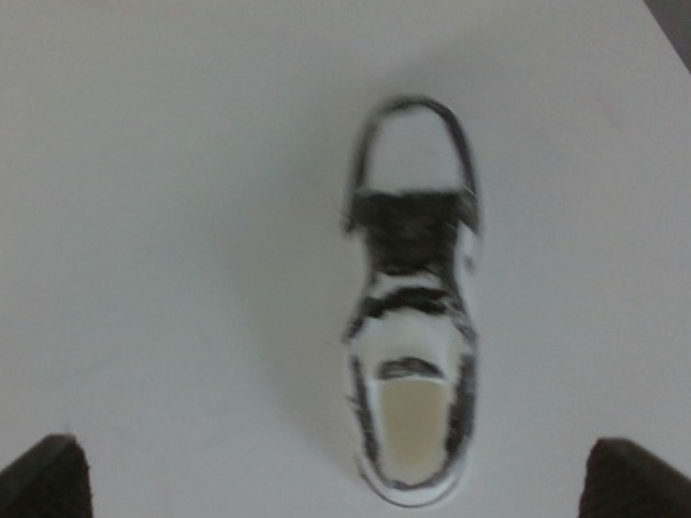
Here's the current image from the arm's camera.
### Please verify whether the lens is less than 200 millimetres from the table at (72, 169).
no

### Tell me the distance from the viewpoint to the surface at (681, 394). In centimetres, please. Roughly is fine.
33 centimetres

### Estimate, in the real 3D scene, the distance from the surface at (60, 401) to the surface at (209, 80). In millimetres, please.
164 millimetres

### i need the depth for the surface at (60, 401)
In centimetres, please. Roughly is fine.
36 centimetres

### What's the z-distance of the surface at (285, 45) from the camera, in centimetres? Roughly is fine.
38 centimetres

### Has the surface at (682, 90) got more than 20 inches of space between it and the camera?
no

